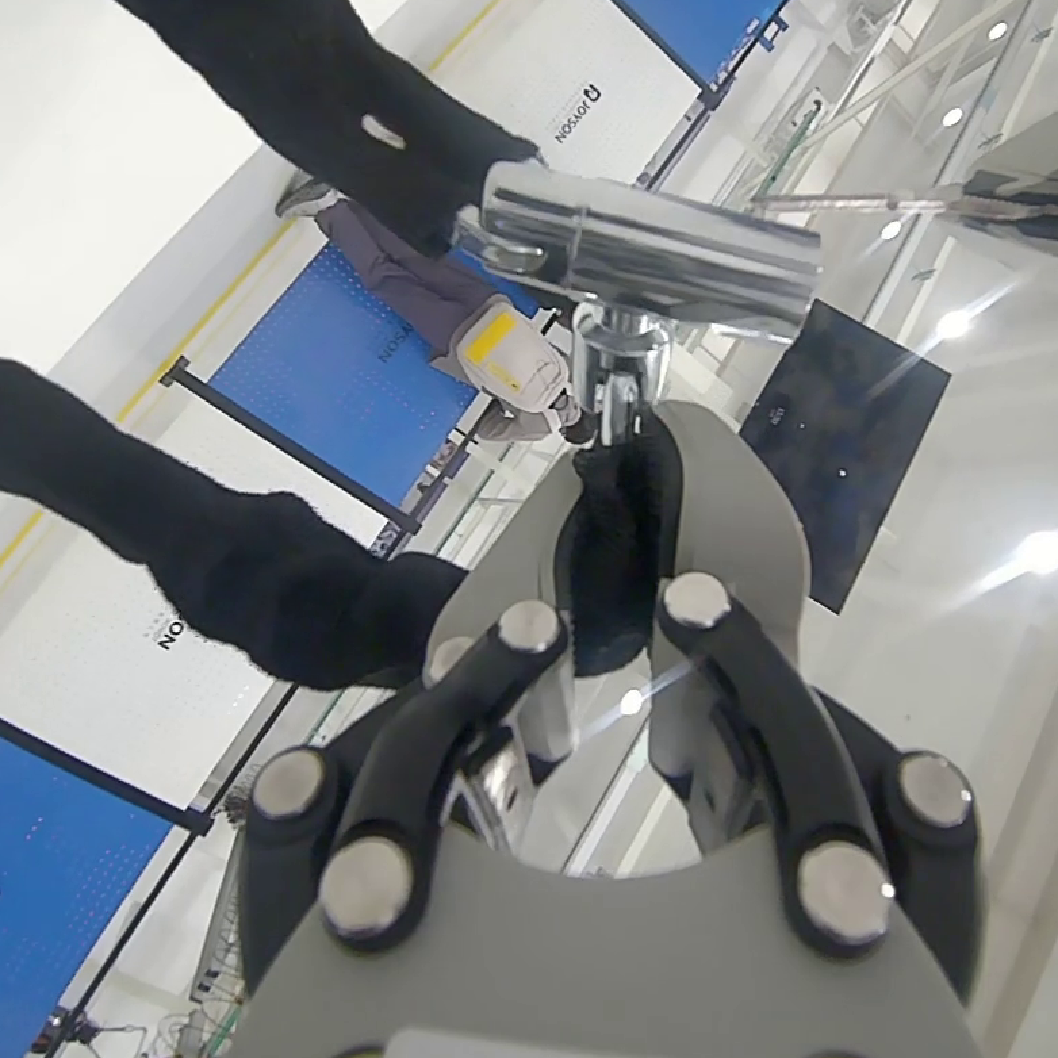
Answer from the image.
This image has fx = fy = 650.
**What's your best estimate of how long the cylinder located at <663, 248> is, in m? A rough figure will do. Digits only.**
0.05

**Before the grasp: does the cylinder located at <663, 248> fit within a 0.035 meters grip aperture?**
yep

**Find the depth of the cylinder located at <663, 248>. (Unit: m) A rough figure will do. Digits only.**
0.09

